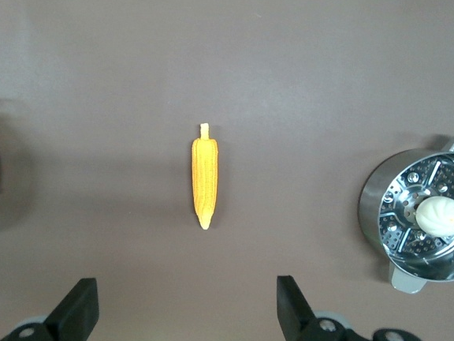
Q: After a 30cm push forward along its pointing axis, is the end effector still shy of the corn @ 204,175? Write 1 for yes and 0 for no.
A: 1
